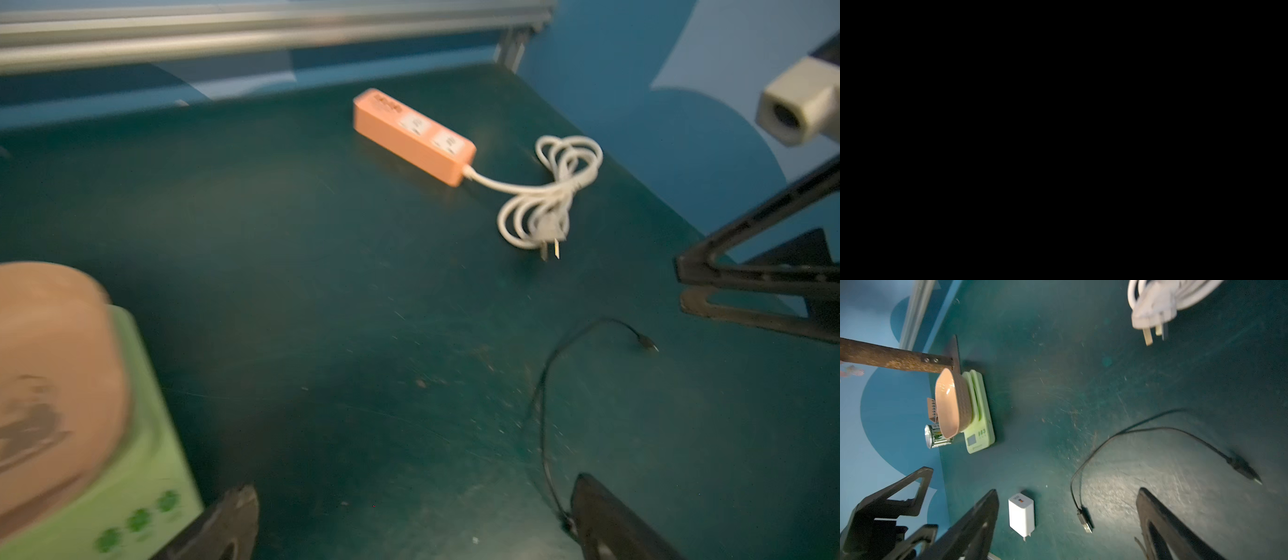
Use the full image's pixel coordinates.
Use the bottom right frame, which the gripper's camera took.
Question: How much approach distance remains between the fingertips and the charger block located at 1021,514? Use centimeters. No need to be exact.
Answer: 12 centimeters

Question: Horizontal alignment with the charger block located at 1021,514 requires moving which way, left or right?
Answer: left

